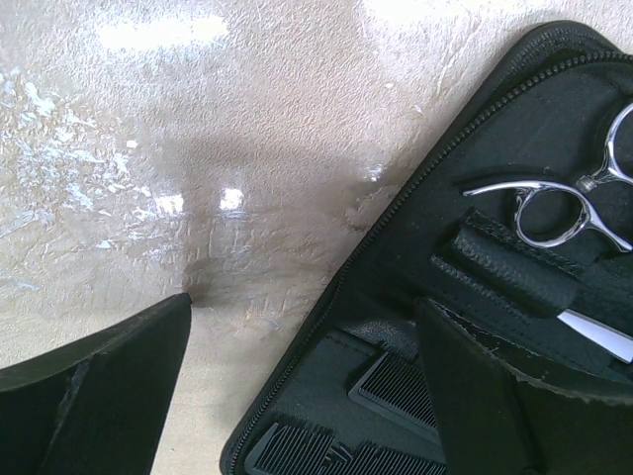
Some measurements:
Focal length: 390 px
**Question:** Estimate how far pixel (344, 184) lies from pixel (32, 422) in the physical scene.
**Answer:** 10.1 centimeters

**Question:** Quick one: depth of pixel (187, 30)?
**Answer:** 10.8 centimeters

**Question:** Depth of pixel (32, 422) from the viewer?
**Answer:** 6.6 centimeters

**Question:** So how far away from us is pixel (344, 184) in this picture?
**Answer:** 13.2 centimeters

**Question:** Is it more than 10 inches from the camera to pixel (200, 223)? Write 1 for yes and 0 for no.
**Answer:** 0

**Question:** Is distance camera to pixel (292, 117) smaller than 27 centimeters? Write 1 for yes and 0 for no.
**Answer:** 1

